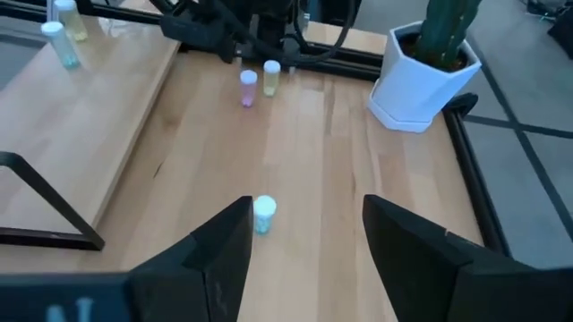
Relative to the camera, the pale bottle at 264,215 sits at a depth of 33.4 cm.
In camera coordinates, the spot at pixel 538,190 has a depth of 166.0 cm.
The camera is separated from the spot at pixel 415,60 by 46.1 cm.
How much farther the spot at pixel 115,44 is than the spot at pixel 263,265 from the camera: 13.8 cm.
The depth of the spot at pixel 185,91 is 51.6 cm.
The distance from the camera to the spot at pixel 519,50 is 267.0 cm.
The depth of the spot at pixel 496,49 is 262.5 cm.
The real-world distance between the pale bottle at 264,215 and the spot at pixel 115,44 is approximately 41.2 cm.
